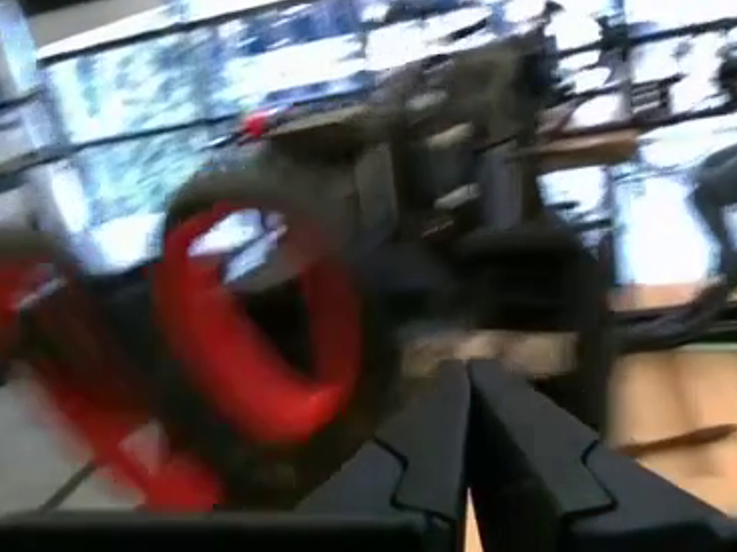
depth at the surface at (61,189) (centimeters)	439.0
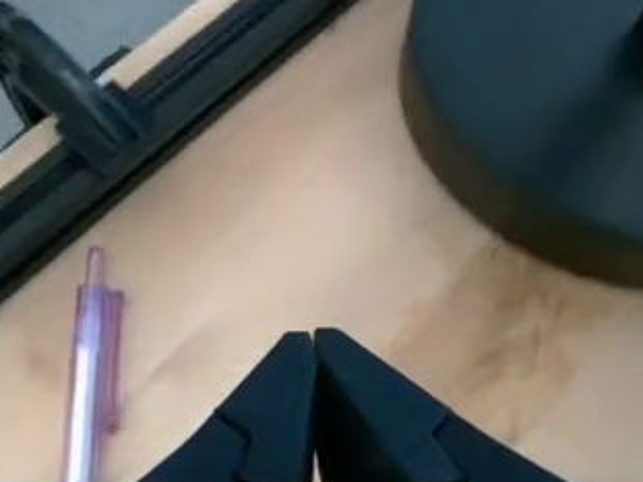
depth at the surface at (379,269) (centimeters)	20.6
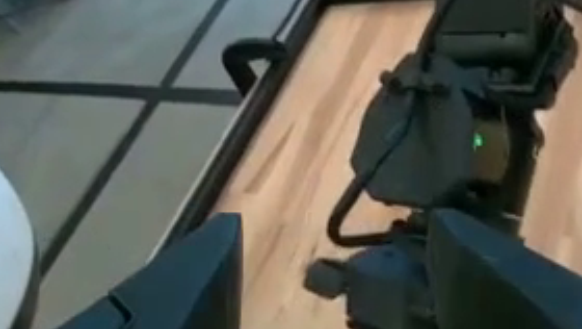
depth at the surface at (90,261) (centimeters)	206.1
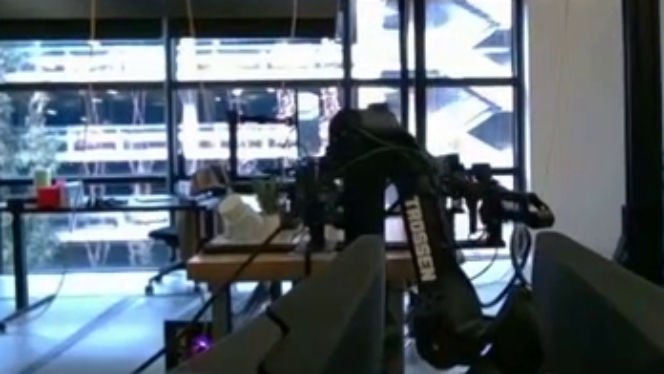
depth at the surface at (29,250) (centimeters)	500.2
